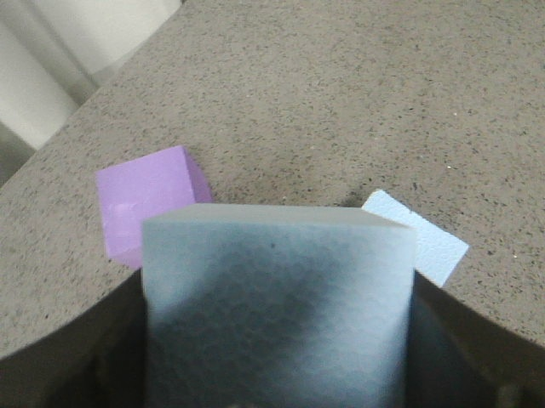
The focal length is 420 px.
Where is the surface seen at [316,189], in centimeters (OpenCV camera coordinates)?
(3.3, 0.3, 31.6)

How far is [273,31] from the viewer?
1.243ft

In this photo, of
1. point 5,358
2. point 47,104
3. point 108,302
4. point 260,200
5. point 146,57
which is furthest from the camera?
point 146,57

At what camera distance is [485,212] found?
295mm

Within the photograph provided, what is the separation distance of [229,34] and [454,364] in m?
0.360

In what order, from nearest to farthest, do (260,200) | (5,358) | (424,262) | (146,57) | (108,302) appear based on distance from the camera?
(5,358), (108,302), (424,262), (260,200), (146,57)

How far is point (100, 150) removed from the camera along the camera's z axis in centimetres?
35.2

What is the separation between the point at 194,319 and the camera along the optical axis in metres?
0.089

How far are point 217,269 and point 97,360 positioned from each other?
0.091 ft

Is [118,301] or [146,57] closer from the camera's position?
[118,301]

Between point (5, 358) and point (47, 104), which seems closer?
point (5, 358)

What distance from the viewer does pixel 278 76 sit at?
0.360 m

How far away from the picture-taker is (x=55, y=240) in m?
0.326

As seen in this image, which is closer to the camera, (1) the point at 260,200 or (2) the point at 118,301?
(2) the point at 118,301

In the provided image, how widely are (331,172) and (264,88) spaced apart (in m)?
0.097

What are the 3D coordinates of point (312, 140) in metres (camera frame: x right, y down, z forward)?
(0.032, -0.035, 0.332)

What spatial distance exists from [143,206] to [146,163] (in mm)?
30

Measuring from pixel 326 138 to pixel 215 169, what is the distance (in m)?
0.091

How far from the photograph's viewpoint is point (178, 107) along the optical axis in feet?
1.179

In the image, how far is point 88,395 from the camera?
6.8 centimetres

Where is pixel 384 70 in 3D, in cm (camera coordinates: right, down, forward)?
(9.2, -9.5, 34.8)

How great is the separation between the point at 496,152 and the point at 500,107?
0.129 ft

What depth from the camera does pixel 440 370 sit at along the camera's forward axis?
0.256 ft
